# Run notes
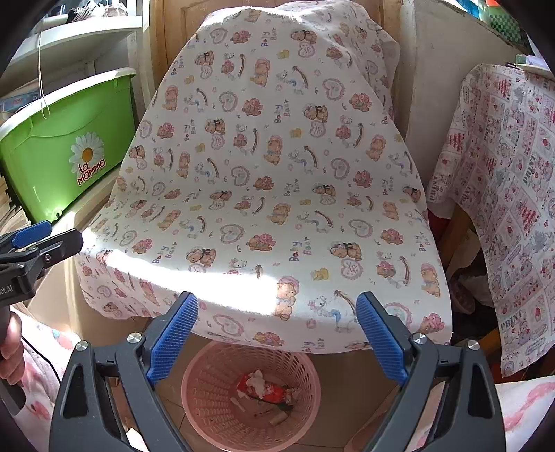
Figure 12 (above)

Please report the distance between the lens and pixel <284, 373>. approx. 44.8 centimetres
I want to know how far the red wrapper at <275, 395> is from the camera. approx. 42.0 centimetres
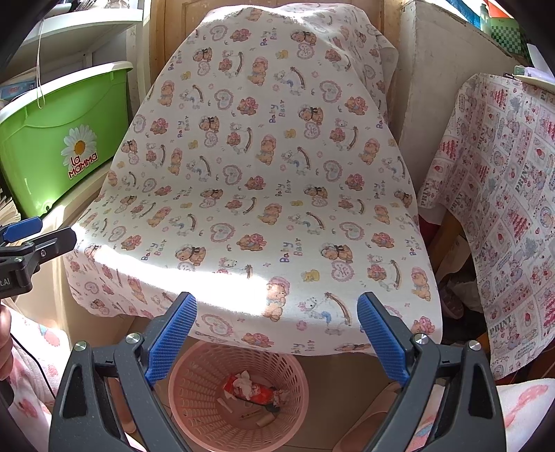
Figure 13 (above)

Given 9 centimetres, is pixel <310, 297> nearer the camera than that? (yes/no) no
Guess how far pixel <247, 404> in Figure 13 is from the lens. approx. 40.9 centimetres
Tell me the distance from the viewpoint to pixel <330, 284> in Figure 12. approx. 20.4 centimetres
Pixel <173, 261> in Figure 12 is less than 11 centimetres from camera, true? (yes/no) no
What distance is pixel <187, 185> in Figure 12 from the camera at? approx. 35.9 centimetres
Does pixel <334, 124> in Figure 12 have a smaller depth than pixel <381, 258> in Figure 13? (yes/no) no
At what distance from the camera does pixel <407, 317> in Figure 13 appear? approx. 17.1 centimetres
